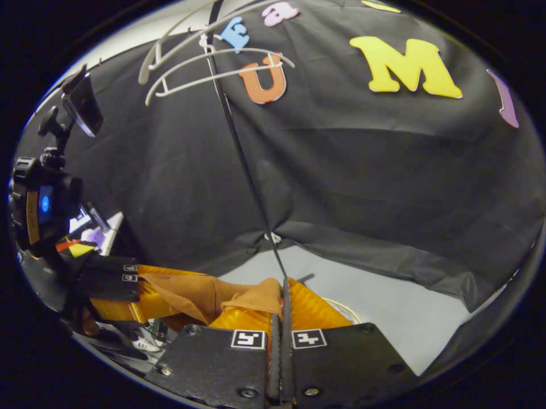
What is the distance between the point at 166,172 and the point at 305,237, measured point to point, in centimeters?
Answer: 93.5
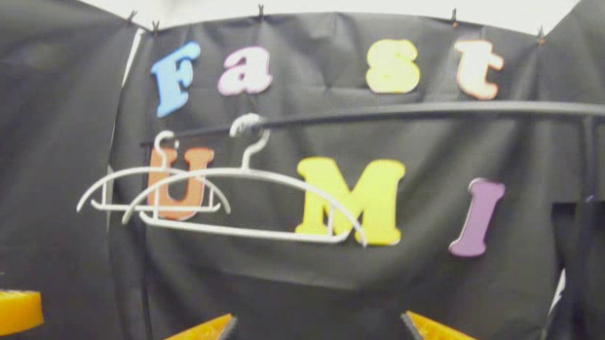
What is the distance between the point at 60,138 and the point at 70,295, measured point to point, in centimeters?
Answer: 64.6
